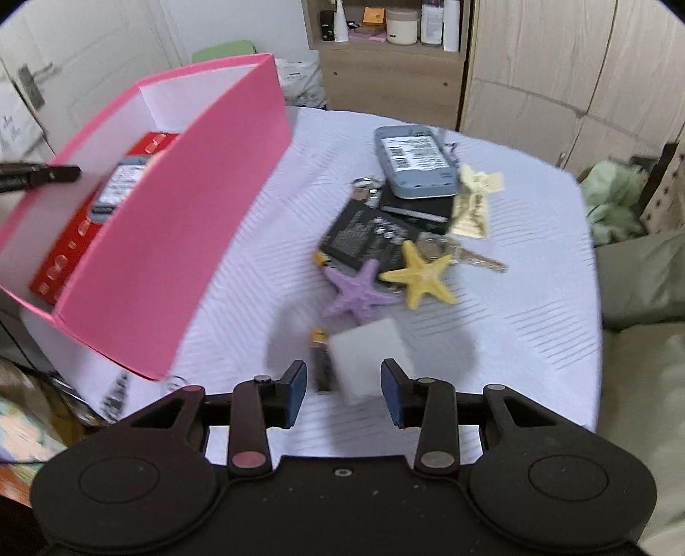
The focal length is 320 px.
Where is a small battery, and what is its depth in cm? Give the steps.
Position in the image: (322, 362)
Endpoints: (319, 328), (326, 392)
Size in the image = sqrt((326 - 319)^2 + (392 - 328)^2) = 64 px
True size ≈ 4.2 cm
Distance from the camera = focal length * true size / size in the image = 320 * 4.2 / 64 = 21.0 cm
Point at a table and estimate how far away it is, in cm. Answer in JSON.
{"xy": [514, 325], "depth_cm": 20.3}
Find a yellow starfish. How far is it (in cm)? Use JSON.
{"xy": [422, 276], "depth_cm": 21.0}
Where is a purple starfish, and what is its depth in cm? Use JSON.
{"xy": [358, 295], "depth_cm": 21.1}
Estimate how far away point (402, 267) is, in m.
0.222
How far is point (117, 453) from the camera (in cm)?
5.0
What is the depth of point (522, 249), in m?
0.234
